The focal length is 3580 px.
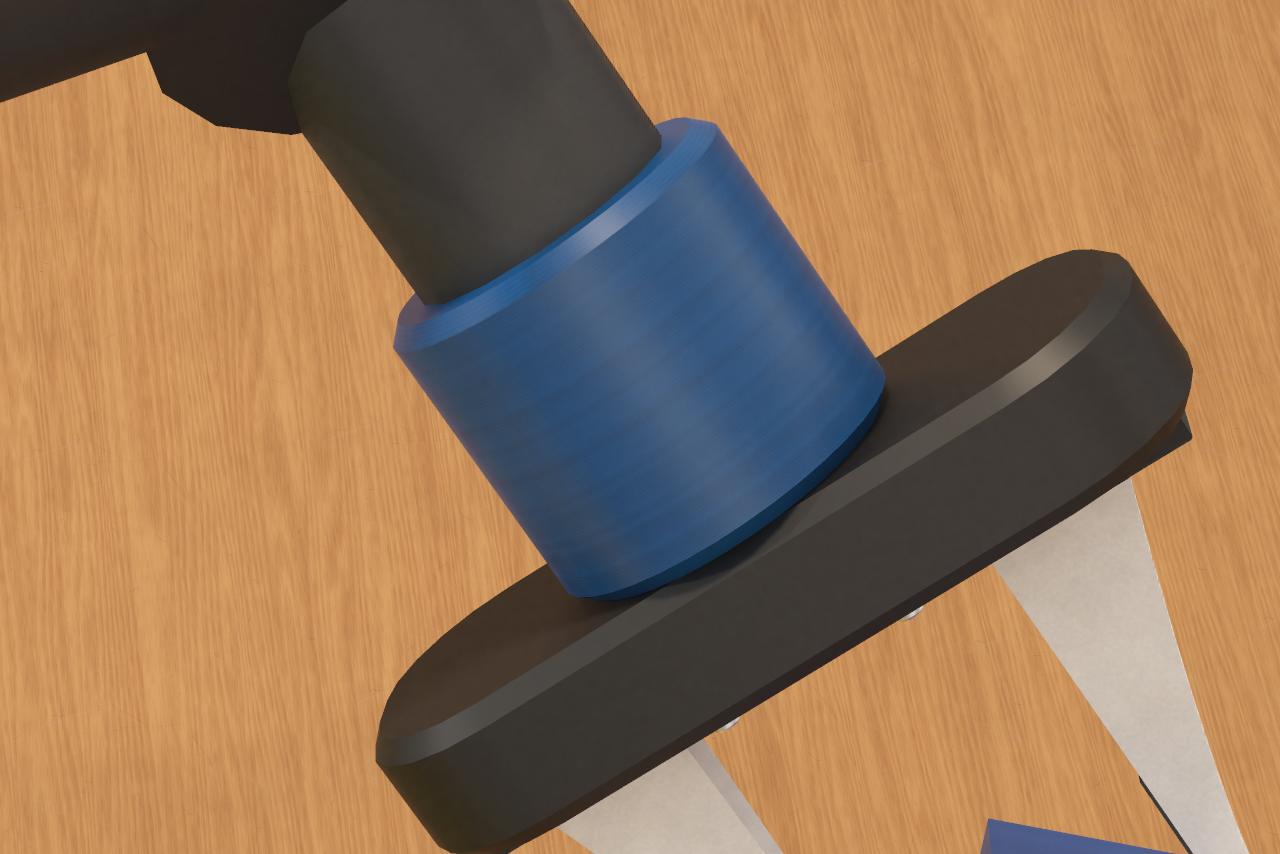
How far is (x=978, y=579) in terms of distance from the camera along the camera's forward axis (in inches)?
72.20

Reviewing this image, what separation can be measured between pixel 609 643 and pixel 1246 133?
1.522 metres

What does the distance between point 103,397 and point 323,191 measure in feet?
0.580

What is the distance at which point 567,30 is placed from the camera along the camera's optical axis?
1.790 ft

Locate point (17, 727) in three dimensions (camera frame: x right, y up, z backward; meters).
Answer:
(-0.300, -0.145, -1.725)

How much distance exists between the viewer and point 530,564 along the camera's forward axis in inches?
71.22

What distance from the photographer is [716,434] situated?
0.540m

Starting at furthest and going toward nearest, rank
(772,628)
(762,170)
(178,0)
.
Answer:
(762,170) > (772,628) > (178,0)

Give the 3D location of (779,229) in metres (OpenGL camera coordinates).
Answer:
(0.022, 0.031, -0.556)

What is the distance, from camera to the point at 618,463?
1.774ft

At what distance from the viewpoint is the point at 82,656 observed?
1.751 metres

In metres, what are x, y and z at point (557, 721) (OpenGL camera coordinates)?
(-0.013, -0.046, -0.555)

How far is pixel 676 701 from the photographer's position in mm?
553

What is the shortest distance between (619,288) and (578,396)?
18 mm

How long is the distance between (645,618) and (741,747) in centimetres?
122.2

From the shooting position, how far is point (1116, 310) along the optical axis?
0.543 metres

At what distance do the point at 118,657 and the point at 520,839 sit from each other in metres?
1.213

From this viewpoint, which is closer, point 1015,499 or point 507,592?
point 1015,499

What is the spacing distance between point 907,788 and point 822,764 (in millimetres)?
43

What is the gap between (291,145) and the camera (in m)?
1.940

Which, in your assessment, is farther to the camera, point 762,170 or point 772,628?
point 762,170

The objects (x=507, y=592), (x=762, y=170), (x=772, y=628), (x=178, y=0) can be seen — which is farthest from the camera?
(x=762, y=170)
